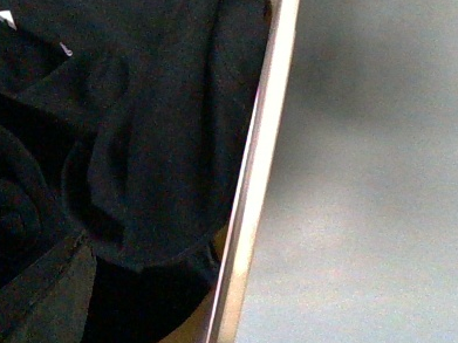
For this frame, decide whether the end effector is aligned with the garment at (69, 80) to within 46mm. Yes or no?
No.
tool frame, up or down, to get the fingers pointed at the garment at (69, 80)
Down.
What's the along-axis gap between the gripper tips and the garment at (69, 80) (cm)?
17.0cm.
